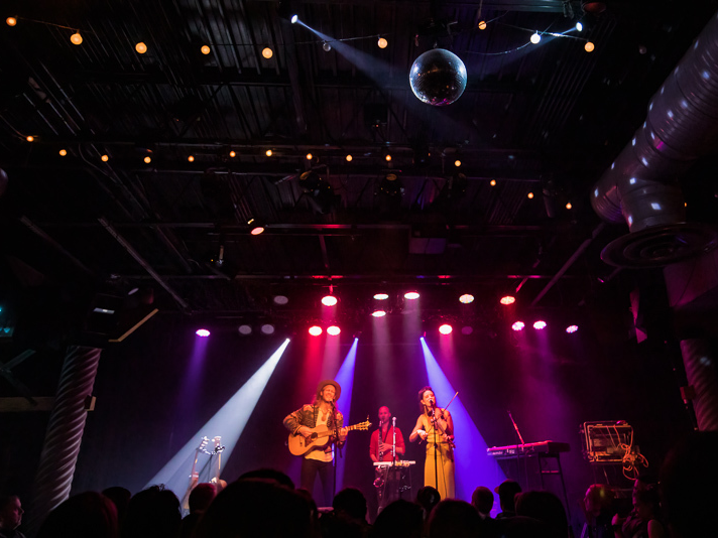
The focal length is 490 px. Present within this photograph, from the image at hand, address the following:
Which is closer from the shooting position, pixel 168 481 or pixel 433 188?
pixel 433 188

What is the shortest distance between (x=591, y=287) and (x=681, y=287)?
1726 mm

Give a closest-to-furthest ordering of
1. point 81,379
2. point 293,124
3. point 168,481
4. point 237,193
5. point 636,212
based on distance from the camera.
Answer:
point 636,212, point 293,124, point 237,193, point 81,379, point 168,481

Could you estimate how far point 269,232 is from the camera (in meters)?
8.08

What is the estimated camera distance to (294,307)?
35.6 feet

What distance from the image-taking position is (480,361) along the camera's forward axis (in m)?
11.7

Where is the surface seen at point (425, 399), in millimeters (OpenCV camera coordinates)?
(1177, 2306, 8615)

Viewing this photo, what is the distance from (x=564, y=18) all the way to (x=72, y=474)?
9227mm

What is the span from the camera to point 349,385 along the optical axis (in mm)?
11802

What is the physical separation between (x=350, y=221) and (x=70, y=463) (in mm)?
5809

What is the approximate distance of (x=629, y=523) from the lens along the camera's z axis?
365cm

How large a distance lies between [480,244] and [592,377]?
15.1 ft

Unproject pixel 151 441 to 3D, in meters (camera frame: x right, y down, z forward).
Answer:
(-4.17, 3.53, 10.69)

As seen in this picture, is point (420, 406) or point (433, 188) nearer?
point (433, 188)

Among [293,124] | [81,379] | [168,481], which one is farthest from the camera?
[168,481]

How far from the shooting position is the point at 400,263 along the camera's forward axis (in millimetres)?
9699

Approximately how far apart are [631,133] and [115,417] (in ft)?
32.9

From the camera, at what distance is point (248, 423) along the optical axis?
11372 millimetres

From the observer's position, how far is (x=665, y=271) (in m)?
7.47

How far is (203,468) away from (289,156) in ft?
23.9

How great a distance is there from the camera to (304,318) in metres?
10.8

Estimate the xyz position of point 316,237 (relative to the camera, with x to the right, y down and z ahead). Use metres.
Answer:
(-0.73, -0.56, 8.87)

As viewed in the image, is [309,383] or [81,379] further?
[309,383]
